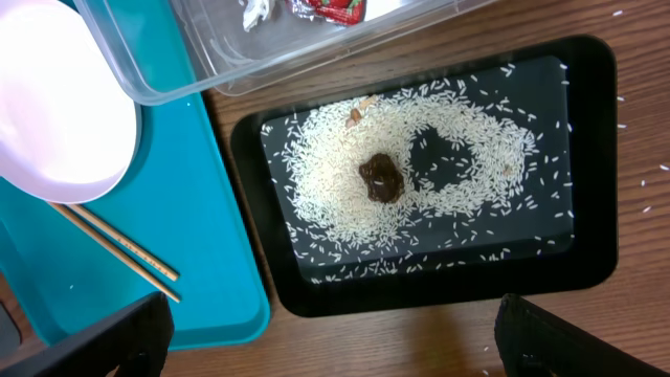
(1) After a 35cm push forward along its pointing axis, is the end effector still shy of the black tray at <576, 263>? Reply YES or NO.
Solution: NO
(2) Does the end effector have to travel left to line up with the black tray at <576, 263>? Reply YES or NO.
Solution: NO
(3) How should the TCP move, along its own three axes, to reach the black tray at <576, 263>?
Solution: right: 20.6cm / down: 10.6cm / forward: 16.3cm
